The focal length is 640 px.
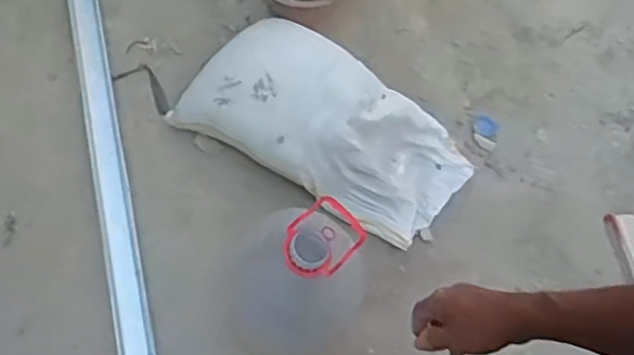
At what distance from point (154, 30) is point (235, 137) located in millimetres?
440

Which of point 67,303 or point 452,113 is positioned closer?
point 67,303

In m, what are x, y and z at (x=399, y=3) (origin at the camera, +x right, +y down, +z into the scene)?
(0.229, -0.490, 1.799)

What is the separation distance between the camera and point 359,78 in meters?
1.50

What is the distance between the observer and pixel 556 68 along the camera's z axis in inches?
70.14

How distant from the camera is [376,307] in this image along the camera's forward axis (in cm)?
145.5

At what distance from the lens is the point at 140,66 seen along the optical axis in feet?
5.34

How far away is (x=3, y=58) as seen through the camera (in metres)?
1.67

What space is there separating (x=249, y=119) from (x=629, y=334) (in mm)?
1002

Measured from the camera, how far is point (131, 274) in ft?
4.50

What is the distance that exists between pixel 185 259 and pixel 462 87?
0.85m

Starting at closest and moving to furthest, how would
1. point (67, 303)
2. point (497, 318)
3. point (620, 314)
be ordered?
point (620, 314) → point (497, 318) → point (67, 303)

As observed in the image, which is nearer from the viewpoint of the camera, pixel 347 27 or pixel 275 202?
pixel 275 202

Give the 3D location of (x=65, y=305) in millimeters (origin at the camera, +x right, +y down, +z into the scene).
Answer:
(-551, 281, 1374)

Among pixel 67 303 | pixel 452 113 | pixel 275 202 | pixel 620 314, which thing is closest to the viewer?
pixel 620 314

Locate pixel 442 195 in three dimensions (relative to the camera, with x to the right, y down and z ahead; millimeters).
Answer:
(290, 40, 1536)

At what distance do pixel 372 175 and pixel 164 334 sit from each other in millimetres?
575

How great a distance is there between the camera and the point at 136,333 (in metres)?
1.36

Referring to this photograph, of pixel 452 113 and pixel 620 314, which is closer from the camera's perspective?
pixel 620 314

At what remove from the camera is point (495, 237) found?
1596 millimetres

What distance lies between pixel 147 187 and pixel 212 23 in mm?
516

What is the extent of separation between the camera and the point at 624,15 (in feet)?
6.22

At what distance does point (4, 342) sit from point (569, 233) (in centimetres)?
132.6
